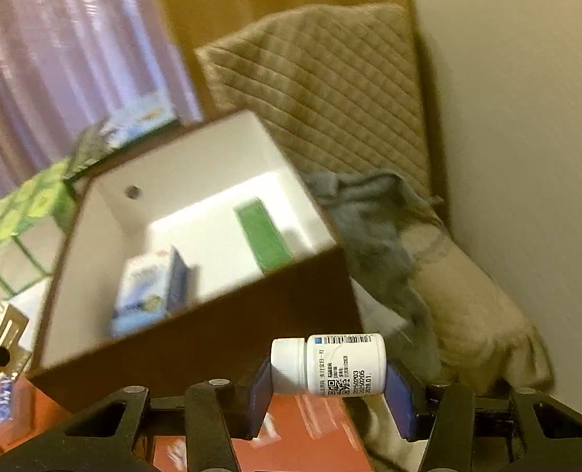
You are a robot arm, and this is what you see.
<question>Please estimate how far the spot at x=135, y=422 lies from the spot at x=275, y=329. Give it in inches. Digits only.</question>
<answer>7.5</answer>
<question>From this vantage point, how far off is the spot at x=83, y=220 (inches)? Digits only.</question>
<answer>16.5</answer>
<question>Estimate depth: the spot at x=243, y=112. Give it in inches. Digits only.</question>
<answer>20.0</answer>
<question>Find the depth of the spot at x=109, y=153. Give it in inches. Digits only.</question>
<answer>20.3</answer>
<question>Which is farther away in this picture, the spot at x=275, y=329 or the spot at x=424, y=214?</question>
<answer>spot at x=424, y=214</answer>
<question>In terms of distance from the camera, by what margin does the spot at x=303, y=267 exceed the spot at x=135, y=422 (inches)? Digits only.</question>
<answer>6.5</answer>
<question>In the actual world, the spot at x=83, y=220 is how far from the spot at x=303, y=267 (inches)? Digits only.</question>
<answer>12.4</answer>
